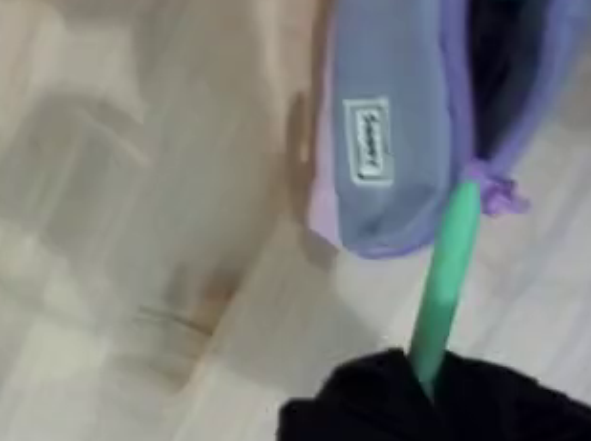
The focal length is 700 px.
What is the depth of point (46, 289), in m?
0.369
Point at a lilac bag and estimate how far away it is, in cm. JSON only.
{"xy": [454, 44], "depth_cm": 27.0}
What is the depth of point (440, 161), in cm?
28.8
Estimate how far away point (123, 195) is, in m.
0.360
